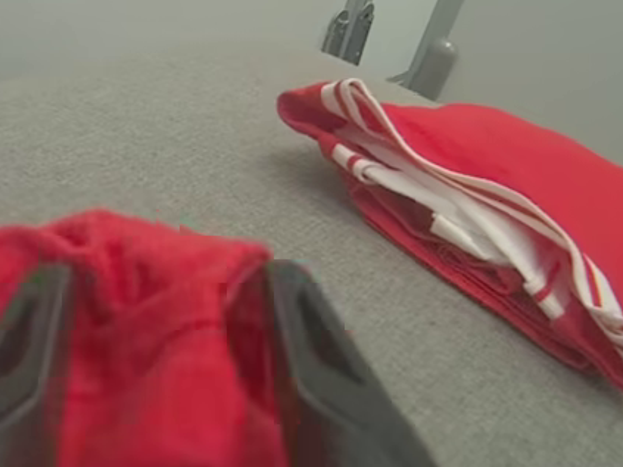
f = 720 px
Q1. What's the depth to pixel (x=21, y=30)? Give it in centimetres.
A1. 65.9

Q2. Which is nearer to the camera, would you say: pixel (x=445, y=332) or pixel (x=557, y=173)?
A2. pixel (x=445, y=332)

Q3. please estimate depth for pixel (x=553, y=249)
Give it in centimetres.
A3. 29.2

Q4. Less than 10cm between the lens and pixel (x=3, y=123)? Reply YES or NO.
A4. NO

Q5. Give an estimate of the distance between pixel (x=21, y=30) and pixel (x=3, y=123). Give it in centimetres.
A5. 37.7

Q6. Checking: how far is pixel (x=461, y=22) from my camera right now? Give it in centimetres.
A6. 101.0

